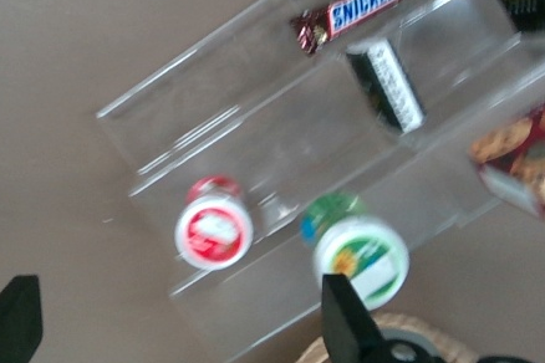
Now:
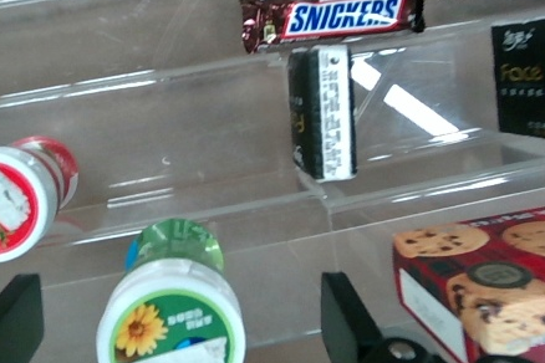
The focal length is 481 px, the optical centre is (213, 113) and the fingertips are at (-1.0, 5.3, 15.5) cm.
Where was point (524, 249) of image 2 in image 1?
out of view
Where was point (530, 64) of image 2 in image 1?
out of view
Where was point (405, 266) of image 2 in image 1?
[481, 169]
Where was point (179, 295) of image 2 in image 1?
[355, 240]
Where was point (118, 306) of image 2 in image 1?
[325, 260]
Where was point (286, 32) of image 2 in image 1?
[332, 32]
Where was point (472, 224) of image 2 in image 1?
[518, 122]
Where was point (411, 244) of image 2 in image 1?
[480, 153]
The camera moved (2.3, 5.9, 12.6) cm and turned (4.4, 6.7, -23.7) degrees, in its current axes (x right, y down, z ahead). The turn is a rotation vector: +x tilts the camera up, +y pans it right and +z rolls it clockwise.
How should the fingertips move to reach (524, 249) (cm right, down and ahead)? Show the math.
In image 1: out of view, so can't triangulate
Depth by eye ≈ 21.9 cm
Right of the camera ≈ 14.3 cm
Down from the camera ≈ 6.3 cm
Offset = (right, down, depth) − fingertips = (14.3, 6.3, 21.9) − (-1.0, 5.3, 15.5) = (15.3, 1.0, 6.4) cm
Between the fingers? no
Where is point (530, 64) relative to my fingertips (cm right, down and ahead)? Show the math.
In image 1: out of view, so can't triangulate
Depth by eye ≈ 28.9 cm
Right of the camera ≈ 19.3 cm
Down from the camera ≈ -3.0 cm
Offset = (right, down, depth) − fingertips = (19.3, -3.0, 28.9) − (-1.0, 5.3, 15.5) = (20.3, -8.3, 13.4) cm
Between the fingers? no
